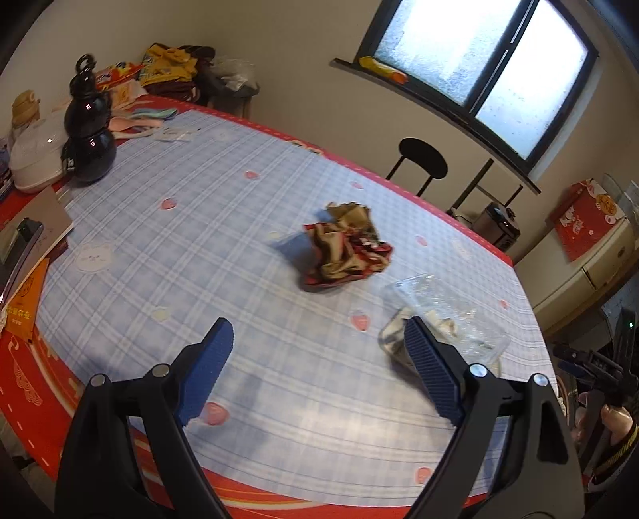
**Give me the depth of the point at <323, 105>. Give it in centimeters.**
About 111.0 cm

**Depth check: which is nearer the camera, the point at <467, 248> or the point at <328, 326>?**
The point at <328, 326>

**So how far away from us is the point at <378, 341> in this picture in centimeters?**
About 29.9 cm

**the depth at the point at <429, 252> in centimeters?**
About 46.0 cm

